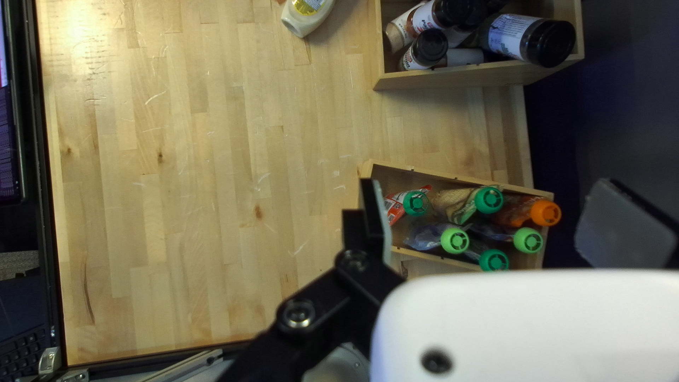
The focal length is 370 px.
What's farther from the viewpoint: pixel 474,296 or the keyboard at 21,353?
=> The keyboard at 21,353.
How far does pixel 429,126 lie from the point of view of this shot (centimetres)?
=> Approx. 61.6 centimetres.
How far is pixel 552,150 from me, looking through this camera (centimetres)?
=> Approx. 76.8 centimetres.
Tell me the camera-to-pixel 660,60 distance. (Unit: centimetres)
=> Approx. 56.2 centimetres.
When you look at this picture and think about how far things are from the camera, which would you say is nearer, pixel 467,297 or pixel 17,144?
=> Pixel 467,297.
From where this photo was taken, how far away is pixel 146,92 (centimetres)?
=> Approx. 57.9 centimetres.
